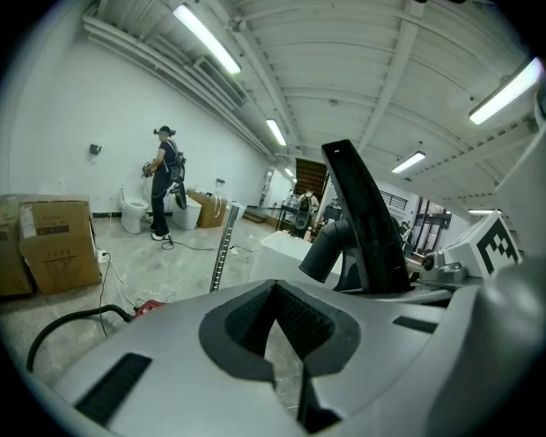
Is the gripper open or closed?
The gripper looks open, with a gap between its dark jaws.
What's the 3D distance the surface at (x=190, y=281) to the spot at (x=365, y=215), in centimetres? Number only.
149
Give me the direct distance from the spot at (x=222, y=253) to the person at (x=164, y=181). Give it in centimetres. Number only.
183
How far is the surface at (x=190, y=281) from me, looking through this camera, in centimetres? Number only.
113
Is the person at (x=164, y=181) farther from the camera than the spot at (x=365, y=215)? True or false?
true
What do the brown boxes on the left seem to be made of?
They seem to be made of cardboard.
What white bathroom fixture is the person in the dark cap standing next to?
A toilet
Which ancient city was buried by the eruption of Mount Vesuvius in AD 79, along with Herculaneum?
Pompeii
